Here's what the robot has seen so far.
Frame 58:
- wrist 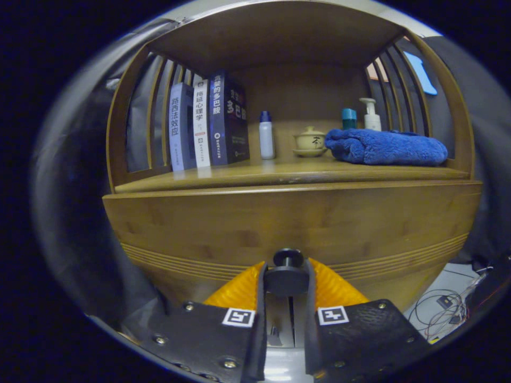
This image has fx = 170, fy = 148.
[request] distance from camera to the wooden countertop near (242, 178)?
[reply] Approximately 16.4 centimetres.
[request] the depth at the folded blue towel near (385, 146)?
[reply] Approximately 15.8 centimetres.
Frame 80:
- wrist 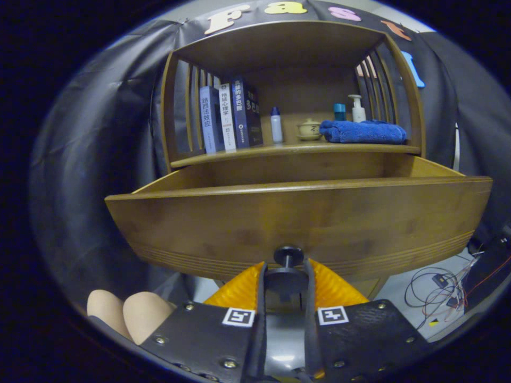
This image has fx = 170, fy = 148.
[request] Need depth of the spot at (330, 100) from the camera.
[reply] Approximately 51.5 centimetres.
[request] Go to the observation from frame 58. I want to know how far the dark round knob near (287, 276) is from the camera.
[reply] Approximately 11.5 centimetres.
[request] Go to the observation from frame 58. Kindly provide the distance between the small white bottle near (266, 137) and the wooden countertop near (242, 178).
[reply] Approximately 26.7 centimetres.
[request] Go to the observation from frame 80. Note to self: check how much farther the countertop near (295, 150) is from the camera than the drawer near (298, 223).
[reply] Approximately 14.1 centimetres.
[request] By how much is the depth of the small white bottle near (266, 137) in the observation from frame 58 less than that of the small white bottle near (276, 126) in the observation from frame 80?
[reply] 11.9 centimetres.
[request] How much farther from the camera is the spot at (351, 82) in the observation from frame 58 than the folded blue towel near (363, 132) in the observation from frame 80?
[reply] 9.9 centimetres.
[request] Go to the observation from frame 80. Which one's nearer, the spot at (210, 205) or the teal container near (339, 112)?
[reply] The spot at (210, 205).
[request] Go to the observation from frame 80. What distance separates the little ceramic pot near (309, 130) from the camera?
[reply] Approximately 48.0 centimetres.
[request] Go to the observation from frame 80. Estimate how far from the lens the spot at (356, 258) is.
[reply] Approximately 14.2 centimetres.
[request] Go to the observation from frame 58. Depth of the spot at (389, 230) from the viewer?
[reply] Approximately 12.8 centimetres.
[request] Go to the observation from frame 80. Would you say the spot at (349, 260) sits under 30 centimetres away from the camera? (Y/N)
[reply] Y.
